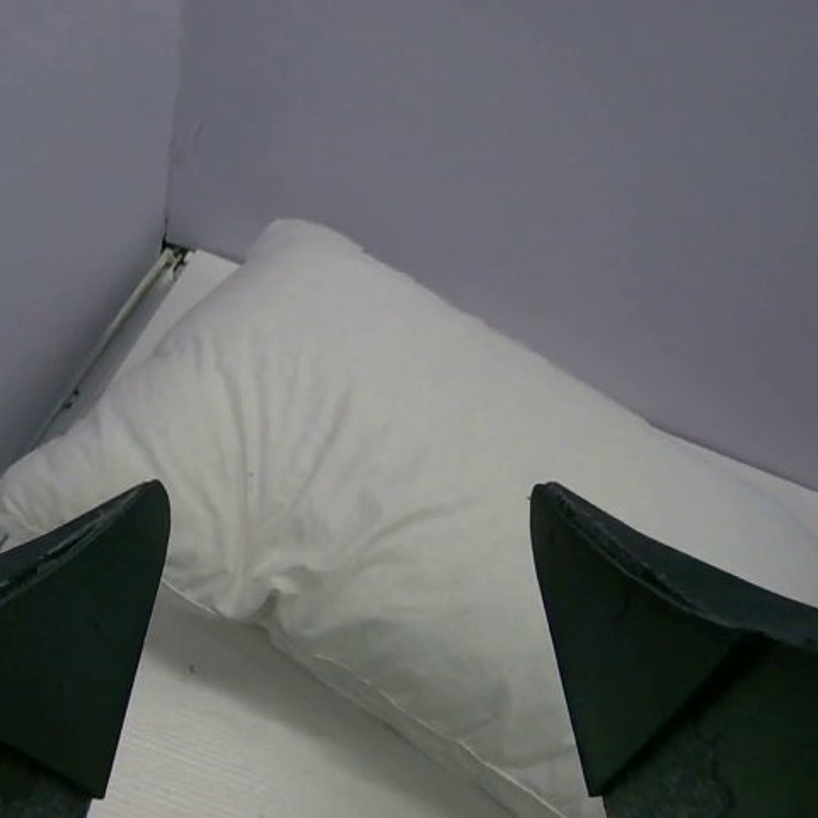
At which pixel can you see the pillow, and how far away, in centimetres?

(x=396, y=462), 45 centimetres

